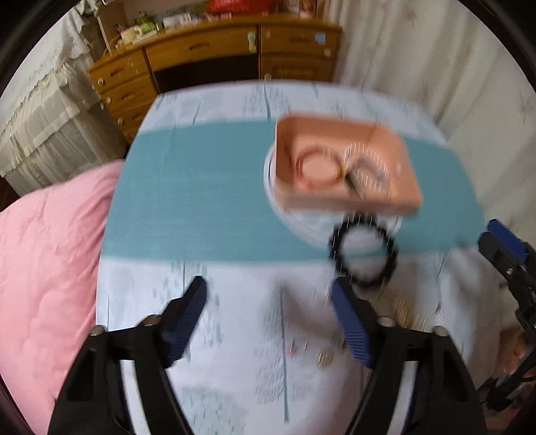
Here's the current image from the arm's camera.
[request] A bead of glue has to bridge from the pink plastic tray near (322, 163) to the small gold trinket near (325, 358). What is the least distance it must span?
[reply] 15 centimetres
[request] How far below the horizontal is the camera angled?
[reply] 65°
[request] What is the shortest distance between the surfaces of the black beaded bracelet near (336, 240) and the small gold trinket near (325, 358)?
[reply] 7 centimetres
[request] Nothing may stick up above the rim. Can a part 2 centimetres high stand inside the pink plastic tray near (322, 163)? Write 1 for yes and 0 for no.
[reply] 1
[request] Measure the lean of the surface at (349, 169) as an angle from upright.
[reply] 87°
